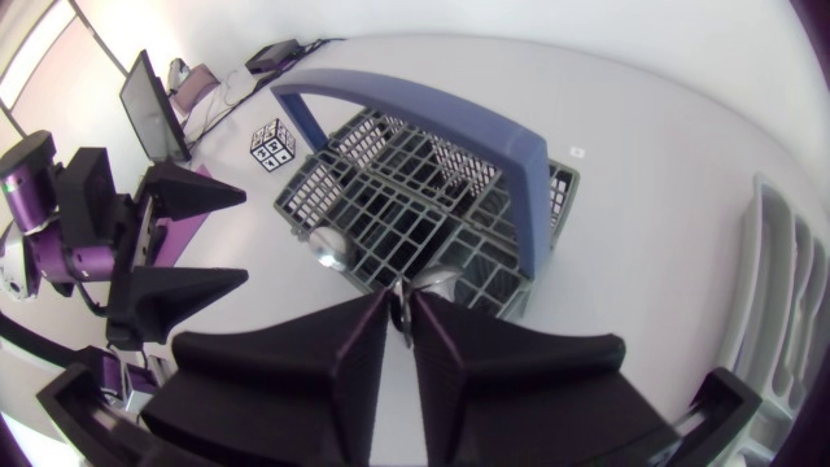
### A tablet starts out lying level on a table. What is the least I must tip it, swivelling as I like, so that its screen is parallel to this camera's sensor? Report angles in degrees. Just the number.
33

